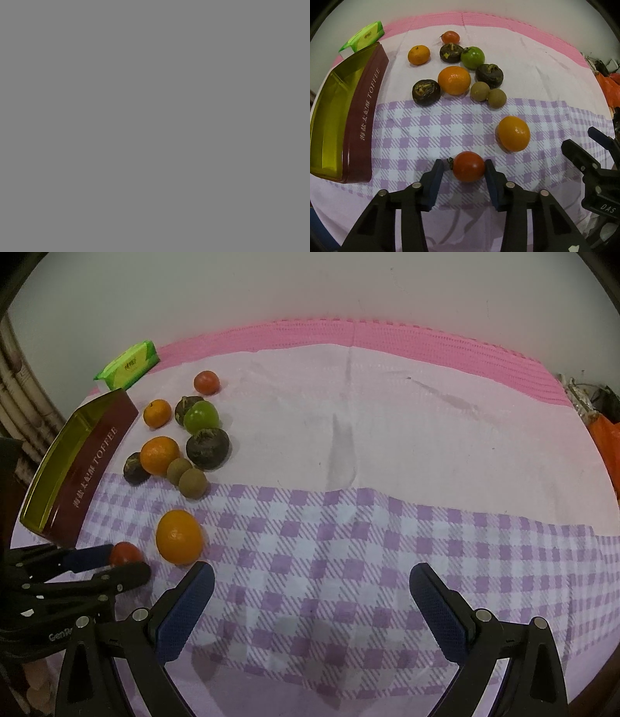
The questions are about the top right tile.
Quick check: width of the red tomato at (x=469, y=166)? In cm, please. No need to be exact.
3 centimetres.
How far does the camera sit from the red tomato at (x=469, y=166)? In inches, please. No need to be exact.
4 inches.
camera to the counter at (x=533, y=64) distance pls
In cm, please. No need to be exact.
19 centimetres.
